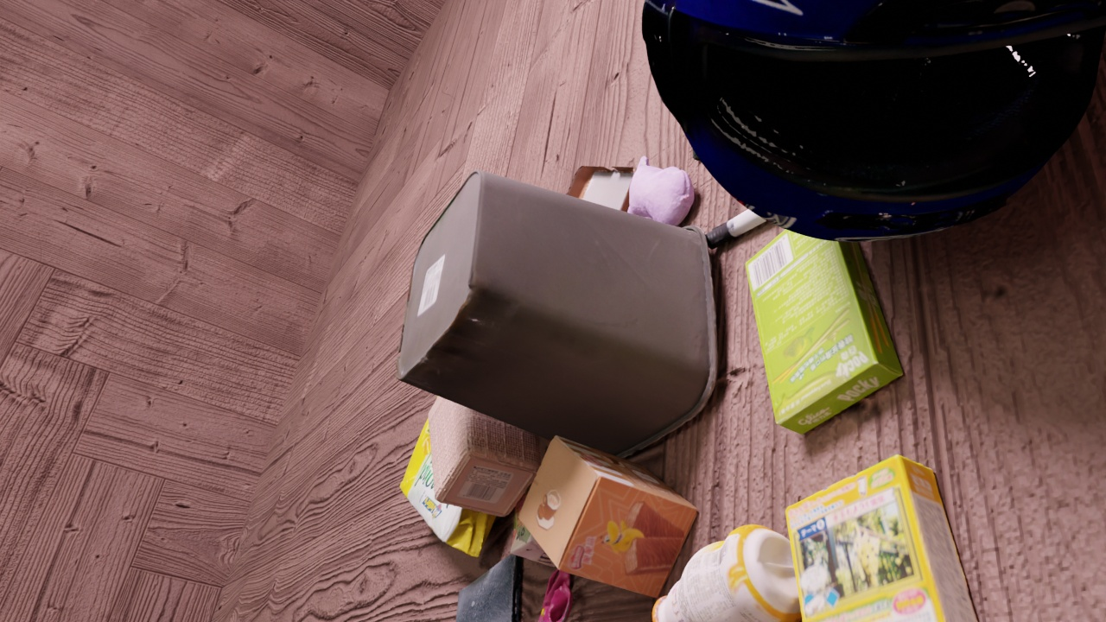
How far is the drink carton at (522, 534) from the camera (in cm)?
76.5
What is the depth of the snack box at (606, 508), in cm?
62.8
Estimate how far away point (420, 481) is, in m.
0.92
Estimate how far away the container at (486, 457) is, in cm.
76.3
